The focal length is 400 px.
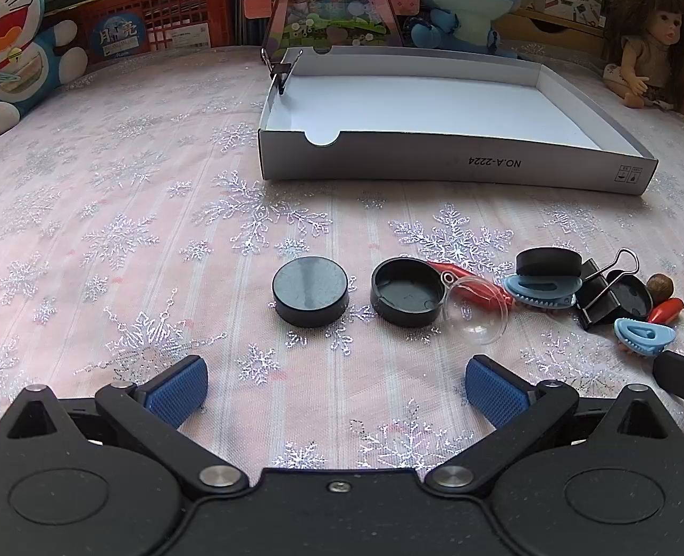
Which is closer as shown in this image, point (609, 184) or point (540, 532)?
point (540, 532)

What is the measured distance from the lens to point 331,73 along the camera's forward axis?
38.8 centimetres

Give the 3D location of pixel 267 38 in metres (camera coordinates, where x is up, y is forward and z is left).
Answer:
(0.298, 0.424, 0.093)

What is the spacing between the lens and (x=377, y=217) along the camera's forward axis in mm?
218

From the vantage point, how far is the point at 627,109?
0.41 metres

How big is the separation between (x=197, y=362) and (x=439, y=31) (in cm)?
47.8

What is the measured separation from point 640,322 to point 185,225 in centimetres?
24.7

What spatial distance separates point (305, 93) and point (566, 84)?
0.28 metres

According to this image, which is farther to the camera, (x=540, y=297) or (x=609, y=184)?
(x=609, y=184)

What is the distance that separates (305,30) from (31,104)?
40.6 centimetres

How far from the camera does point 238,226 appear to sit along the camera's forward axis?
21.1 centimetres

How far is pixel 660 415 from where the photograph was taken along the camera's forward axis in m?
0.07

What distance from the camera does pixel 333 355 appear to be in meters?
0.16

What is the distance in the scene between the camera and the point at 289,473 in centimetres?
6.2

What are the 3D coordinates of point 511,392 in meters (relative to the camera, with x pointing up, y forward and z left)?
(-0.033, 0.104, -0.049)

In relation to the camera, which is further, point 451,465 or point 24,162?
point 24,162

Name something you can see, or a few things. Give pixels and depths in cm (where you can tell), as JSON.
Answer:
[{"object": "red basket", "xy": [156, 23], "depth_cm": 45.6}, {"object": "shallow white box", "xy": [453, 169], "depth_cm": 23.5}, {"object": "black round lid", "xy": [310, 290], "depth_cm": 16.7}, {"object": "upturned black cap", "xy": [408, 292], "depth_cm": 17.4}, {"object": "black binder clip", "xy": [605, 295], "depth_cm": 16.2}, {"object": "clear dome", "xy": [477, 314]}]

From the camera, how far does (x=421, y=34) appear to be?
1.357 feet
